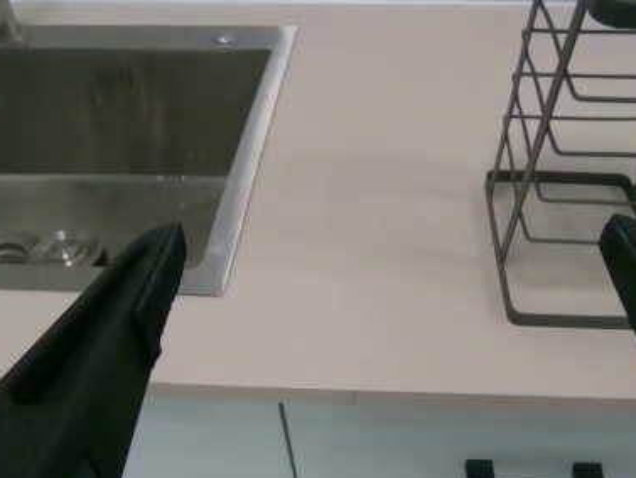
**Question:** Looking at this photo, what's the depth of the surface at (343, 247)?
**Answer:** Roughly 382 millimeters.

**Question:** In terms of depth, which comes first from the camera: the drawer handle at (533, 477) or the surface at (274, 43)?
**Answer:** It's the drawer handle at (533, 477).

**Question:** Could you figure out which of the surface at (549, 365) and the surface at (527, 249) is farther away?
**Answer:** I think the surface at (527, 249).

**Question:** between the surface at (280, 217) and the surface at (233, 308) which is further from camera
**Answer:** I'd go with the surface at (280, 217).

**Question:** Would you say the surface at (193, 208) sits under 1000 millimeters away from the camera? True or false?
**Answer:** True.

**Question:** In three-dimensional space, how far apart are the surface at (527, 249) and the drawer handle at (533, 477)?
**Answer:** Close to 166 millimeters.

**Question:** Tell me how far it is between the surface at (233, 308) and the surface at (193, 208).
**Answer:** I get 376 millimeters.

